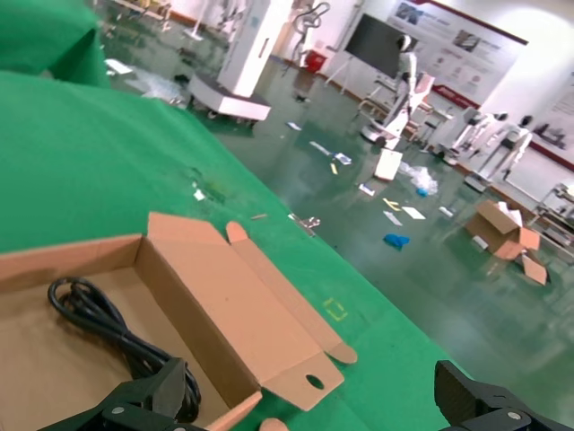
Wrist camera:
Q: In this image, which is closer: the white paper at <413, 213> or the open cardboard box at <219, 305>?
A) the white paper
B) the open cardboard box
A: B
